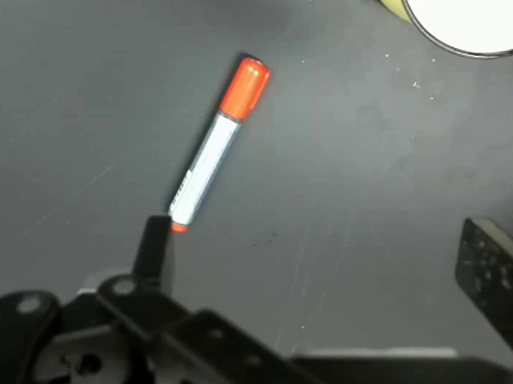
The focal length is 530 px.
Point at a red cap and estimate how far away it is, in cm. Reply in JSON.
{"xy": [250, 79], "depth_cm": 33.1}
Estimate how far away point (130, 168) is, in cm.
37.7
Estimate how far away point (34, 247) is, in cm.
40.5
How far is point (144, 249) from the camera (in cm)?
13.4
